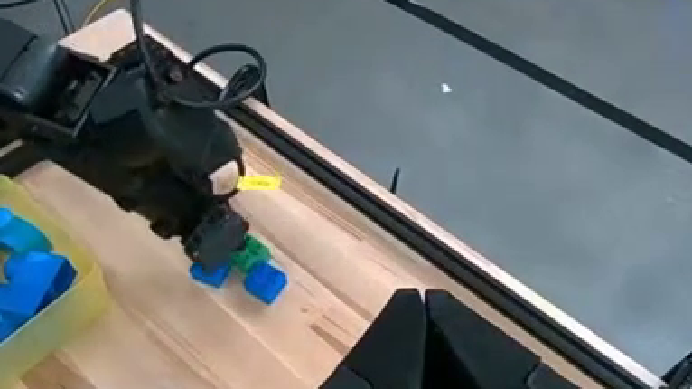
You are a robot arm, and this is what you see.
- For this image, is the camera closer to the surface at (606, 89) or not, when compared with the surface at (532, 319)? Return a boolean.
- False
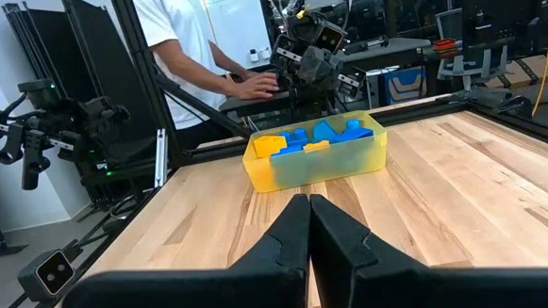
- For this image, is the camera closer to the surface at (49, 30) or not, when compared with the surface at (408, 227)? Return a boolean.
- False
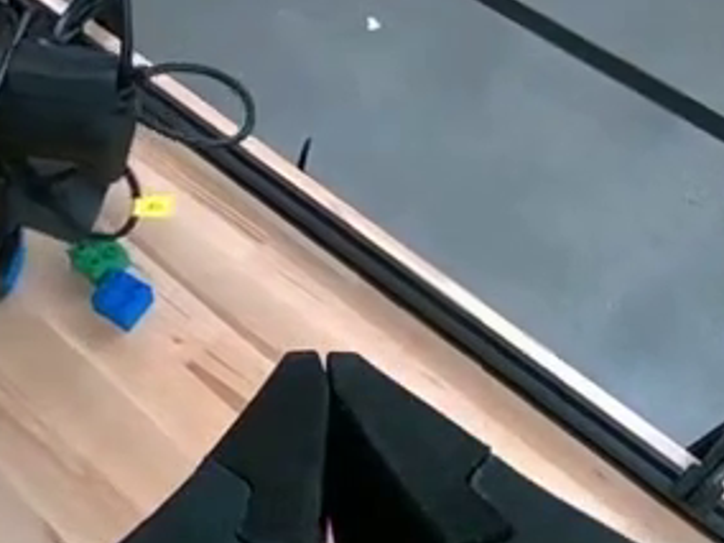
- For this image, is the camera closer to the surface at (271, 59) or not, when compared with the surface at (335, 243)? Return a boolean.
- False
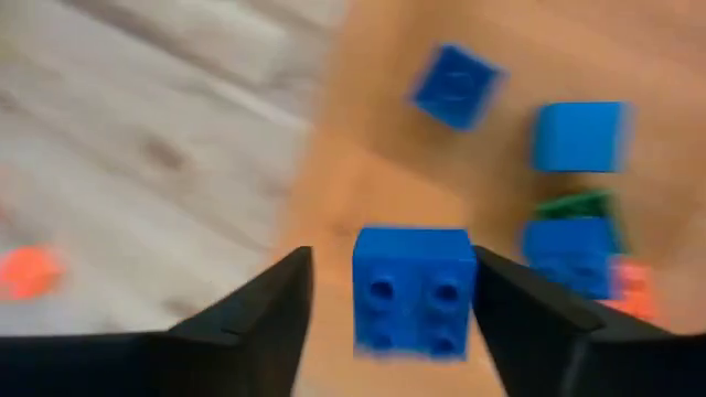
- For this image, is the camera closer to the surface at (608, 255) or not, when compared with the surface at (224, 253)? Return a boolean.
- True
